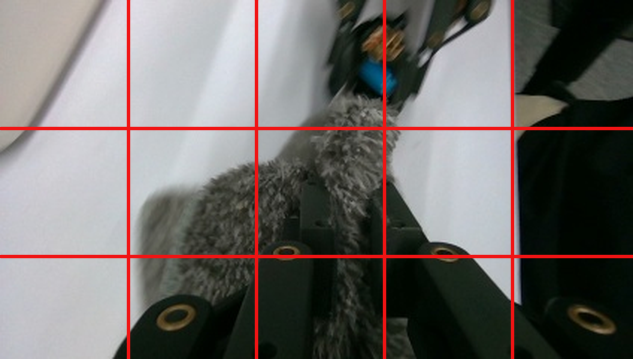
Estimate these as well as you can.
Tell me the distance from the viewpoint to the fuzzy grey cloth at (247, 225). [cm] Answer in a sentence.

Along the camera's viewing axis, the fuzzy grey cloth at (247, 225) is 10.4 cm out.

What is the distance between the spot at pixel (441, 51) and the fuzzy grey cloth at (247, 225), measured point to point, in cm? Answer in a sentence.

The actual distance between the spot at pixel (441, 51) and the fuzzy grey cloth at (247, 225) is close to 19.6 cm.

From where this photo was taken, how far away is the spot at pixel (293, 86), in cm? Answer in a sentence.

From the lens, the spot at pixel (293, 86) is about 21.5 cm away.

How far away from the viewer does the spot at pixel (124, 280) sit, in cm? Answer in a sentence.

The picture puts the spot at pixel (124, 280) at a depth of 17.4 cm.

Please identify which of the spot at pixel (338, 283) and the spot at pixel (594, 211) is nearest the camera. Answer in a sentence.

Comparing the spot at pixel (338, 283) with the spot at pixel (594, 211), the nearer to the camera is the spot at pixel (338, 283).

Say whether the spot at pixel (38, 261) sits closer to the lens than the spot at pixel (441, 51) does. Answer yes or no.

yes

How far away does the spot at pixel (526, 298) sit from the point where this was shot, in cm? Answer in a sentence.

The spot at pixel (526, 298) lies at roughly 25.7 cm from the camera.

